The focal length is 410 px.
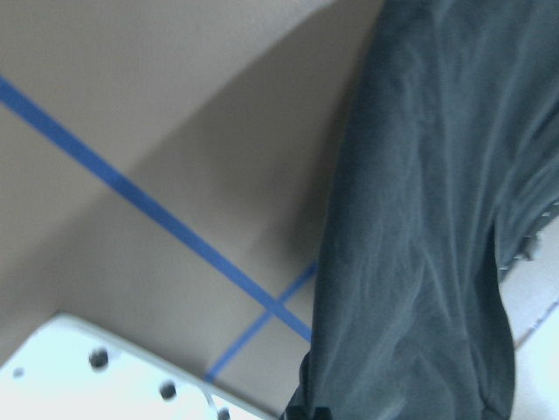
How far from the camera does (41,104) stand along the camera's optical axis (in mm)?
203

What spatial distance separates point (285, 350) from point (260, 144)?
7.07 inches

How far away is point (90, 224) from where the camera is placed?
0.235m

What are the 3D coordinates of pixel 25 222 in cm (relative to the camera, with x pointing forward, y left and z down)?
(21.9, 13.8, 0.6)

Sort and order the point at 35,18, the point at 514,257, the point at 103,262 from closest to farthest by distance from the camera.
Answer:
the point at 35,18
the point at 103,262
the point at 514,257

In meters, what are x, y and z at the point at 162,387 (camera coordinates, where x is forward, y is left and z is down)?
(0.287, 0.083, 0.124)

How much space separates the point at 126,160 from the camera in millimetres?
232

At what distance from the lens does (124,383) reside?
0.271 m

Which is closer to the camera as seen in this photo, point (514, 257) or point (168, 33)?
point (168, 33)

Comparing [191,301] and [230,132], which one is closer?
[230,132]

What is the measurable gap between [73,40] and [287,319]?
24.2 centimetres

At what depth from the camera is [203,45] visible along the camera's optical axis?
0.229 metres

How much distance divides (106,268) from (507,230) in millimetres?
354

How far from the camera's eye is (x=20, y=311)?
0.234 m

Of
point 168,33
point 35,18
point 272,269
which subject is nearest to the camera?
point 35,18

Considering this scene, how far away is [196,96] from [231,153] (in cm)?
4.1

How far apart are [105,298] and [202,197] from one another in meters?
0.087

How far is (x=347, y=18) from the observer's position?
26.0 centimetres

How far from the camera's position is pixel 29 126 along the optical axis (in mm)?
204

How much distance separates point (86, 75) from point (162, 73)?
38mm

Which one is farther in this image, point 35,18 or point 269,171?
point 269,171

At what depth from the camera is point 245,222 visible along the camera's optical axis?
11.08 inches

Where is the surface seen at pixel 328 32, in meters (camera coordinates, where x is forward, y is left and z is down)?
(0.259, -0.031, -0.114)
